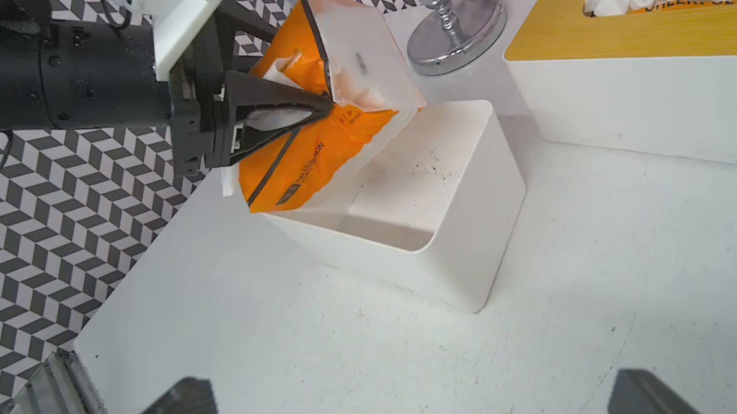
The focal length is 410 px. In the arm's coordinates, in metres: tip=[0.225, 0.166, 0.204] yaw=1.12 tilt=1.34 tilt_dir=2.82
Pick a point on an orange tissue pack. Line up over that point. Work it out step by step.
Orange tissue pack: pixel (314, 159)
Where the gripper would land: below the image
Gap right in the image ≈ -0.100 m
Gap up in the image ≈ 0.190 m
Image right, in the arm's axes = (cos(yaw), sin(yaw)) = (cos(1.12), sin(1.12)) = (0.436, 0.900)
Image up, in the arm's axes = (-sin(yaw), cos(yaw)) = (-0.900, 0.436)
Move = gap right × image right + gap up × image up = -0.100 × (0.436, 0.900) + 0.190 × (-0.900, 0.436) = (-0.215, -0.007) m
New position = tip + move = (0.225, 0.166) + (-0.215, -0.007) = (0.010, 0.159) m
Distance to move = √((-0.215)² + (-0.007)²) = 0.215 m
Lined up before moving (within 0.02 m)? 0.215 ≥ 0.02, so no
